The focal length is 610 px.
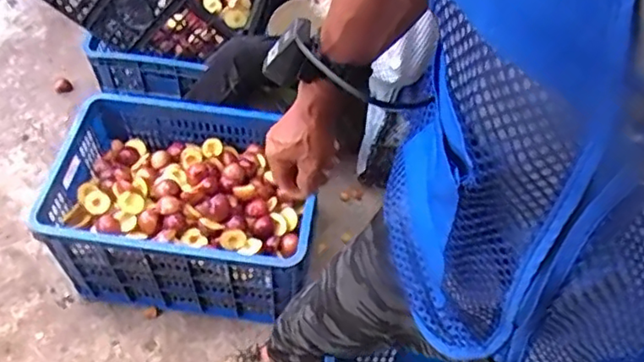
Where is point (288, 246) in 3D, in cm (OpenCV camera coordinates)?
(-7.1, 14.0, 129.8)

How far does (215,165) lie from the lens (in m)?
1.393

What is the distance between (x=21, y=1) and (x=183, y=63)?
0.986 meters

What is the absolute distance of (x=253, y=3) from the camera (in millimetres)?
1576

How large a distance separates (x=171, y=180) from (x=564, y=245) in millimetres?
1125

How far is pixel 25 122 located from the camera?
177.9 centimetres

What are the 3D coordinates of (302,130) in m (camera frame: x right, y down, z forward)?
(-0.022, -0.055, 0.661)

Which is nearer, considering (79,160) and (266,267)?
(266,267)

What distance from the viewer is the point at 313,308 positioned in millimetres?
880

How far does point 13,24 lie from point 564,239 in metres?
2.186

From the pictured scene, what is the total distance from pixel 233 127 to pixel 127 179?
270 mm

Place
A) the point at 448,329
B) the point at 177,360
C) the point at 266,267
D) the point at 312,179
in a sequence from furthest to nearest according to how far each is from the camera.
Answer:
1. the point at 177,360
2. the point at 266,267
3. the point at 312,179
4. the point at 448,329

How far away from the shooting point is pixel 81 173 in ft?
4.537

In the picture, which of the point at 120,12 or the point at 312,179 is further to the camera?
the point at 120,12

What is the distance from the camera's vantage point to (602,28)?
0.217 meters

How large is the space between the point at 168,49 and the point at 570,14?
4.694 ft

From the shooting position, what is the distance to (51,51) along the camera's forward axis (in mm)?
1982

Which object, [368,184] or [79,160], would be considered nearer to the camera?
[79,160]

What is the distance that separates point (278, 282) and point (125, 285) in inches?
15.13

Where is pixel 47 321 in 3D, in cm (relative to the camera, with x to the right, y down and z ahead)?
(-63.0, 32.3, 139.5)

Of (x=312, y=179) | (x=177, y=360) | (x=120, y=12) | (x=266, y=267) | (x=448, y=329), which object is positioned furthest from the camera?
(x=120, y=12)

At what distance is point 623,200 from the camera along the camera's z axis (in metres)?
0.275

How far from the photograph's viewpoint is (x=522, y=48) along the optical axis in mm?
257
